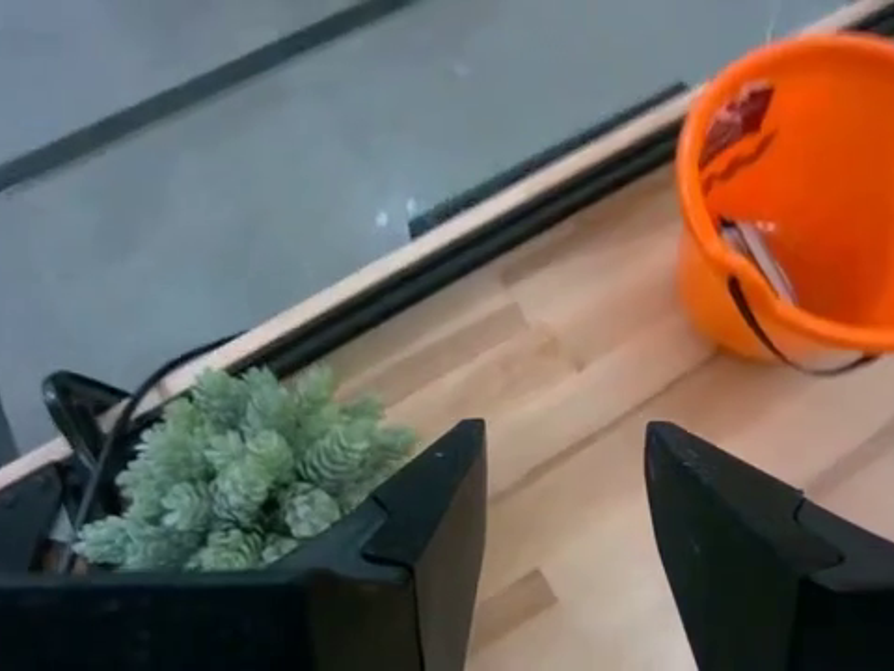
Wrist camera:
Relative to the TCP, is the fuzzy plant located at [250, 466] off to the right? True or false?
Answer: False
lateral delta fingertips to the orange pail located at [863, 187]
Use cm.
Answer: Right: 19.9 cm
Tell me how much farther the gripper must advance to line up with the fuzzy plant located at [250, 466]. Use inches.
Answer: 4.6 in
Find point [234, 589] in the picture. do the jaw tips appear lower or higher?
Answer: Higher
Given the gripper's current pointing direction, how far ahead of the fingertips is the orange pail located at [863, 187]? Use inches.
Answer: 10.8 in
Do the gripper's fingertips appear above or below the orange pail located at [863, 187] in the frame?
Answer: Below
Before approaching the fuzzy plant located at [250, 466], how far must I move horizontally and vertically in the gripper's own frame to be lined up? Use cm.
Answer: Left: 11.8 cm and down: 7.7 cm
